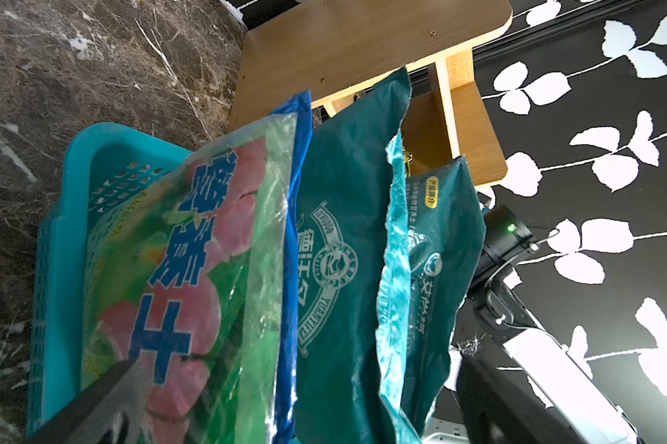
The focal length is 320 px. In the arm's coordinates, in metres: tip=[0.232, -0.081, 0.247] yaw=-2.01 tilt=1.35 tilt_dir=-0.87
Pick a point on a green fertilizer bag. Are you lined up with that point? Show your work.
Green fertilizer bag: pixel (444, 210)
Spot straight below the gripper: (243, 379)
Offset right in the image ≈ 0.140 m
Offset up in the image ≈ 0.118 m
Image right, in the arm's axes = (cos(yaw), sin(yaw)) = (cos(-2.01), sin(-2.01)) = (-0.425, -0.905)
Image up, in the arm's axes = (-sin(yaw), cos(yaw)) = (0.905, -0.425)
Move = offset right × image right + offset up × image up = 0.140 × (-0.425, -0.905) + 0.118 × (0.905, -0.425) = (0.047, -0.177) m
Target = tip + move = (0.232, -0.081) + (0.047, -0.177) = (0.279, -0.258) m
Distance to move = √(0.047² + (-0.177)²) = 0.183 m
Lined up (within 0.02 m)? 0.183 ≥ 0.02, so no
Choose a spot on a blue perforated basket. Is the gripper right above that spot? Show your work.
Blue perforated basket: pixel (115, 159)
Spot straight below the gripper: (243, 379)
Offset right in the image ≈ -0.008 m
Offset up in the image ≈ 0.129 m
Image right, in the arm's axes = (cos(yaw), sin(yaw)) = (cos(-2.01), sin(-2.01)) = (-0.425, -0.905)
Image up, in the arm's axes = (-sin(yaw), cos(yaw)) = (0.905, -0.425)
Move = offset right × image right + offset up × image up = -0.008 × (-0.425, -0.905) + 0.129 × (0.905, -0.425) = (0.120, -0.048) m
Target = tip + move = (0.232, -0.081) + (0.120, -0.048) = (0.352, -0.129) m
Distance to move = √(0.120² + (-0.048)²) = 0.129 m
Lined up (within 0.02 m)? 0.129 ≥ 0.02, so no
